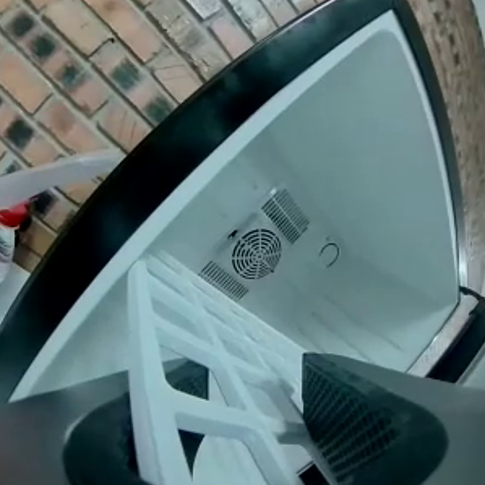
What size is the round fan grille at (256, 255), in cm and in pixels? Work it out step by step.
True size ≈ 7.6 cm
Edge pixels: (256, 229), (256, 278)
Size in pixels = 278 − 229 = 49 px
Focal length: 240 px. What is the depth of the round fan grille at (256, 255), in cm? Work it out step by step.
Distance from the camera = focal length × true size ÷ size in pixels = 240 × 7.6 ÷ 49 = 37.2 cm
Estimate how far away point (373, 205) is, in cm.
27.7
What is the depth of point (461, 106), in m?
0.716
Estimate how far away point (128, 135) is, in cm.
35.5
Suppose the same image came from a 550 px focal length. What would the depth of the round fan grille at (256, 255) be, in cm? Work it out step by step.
Distance from the camera = focal length × true size ÷ size in pixels = 550 × 7.6 ÷ 49 = 85.3 cm
